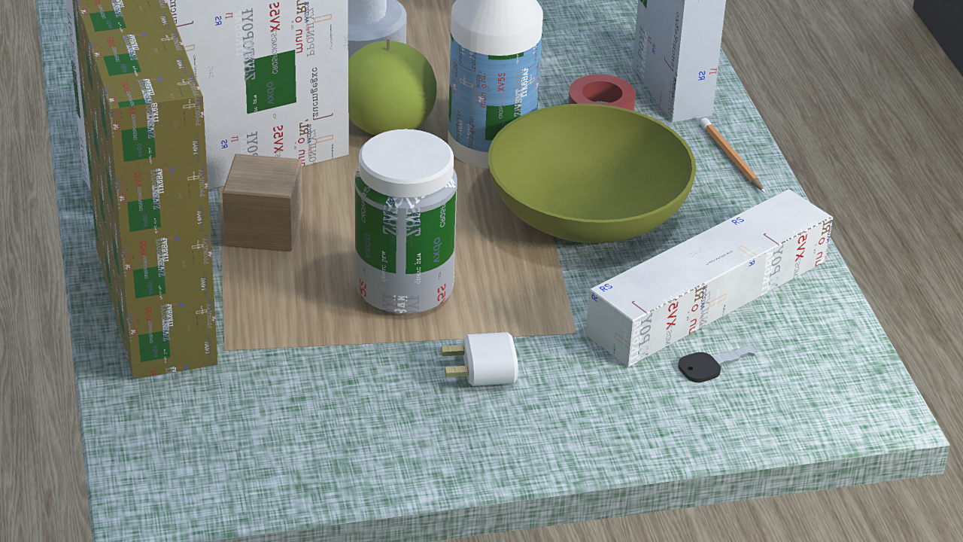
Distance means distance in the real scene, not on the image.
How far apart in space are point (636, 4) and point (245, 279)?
0.499 meters

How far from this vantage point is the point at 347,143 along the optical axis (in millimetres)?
1633

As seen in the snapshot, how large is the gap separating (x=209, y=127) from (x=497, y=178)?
0.215 meters

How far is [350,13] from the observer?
171.8 cm

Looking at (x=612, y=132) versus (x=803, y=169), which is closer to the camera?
(x=612, y=132)

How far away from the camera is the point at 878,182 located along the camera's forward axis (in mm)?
3004

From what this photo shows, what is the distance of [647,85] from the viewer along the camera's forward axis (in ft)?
5.671

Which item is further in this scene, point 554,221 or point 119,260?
point 554,221

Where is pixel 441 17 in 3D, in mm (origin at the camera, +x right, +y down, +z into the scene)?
(-34, -214, 1806)

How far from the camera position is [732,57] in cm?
325.4

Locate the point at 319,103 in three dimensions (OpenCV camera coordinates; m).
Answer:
(-0.121, -0.125, 1.598)

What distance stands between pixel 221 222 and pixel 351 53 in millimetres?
225

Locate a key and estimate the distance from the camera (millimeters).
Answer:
[709,363], 1452 millimeters

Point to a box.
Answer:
[148,182]

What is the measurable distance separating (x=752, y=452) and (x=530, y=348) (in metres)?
0.174

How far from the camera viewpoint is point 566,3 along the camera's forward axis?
183.3 centimetres

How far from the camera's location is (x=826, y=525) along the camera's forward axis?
96.65 inches

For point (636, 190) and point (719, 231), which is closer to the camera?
point (719, 231)

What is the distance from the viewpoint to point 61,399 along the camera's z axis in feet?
8.476
